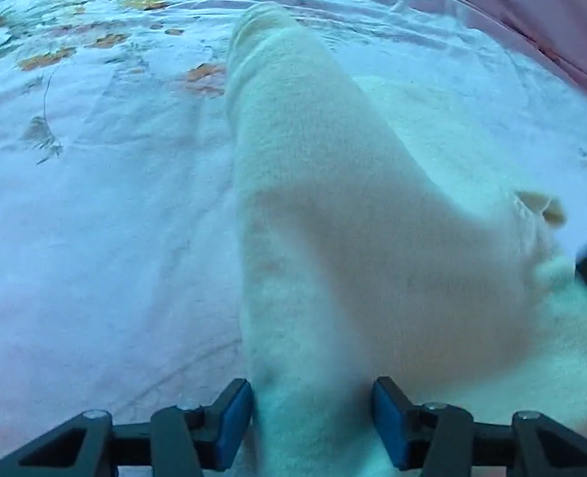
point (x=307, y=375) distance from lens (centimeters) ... 13.3
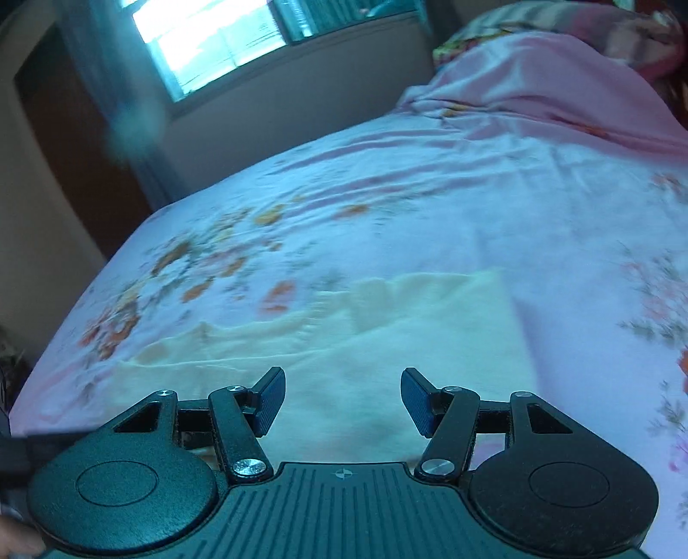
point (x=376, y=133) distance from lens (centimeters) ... 75.0
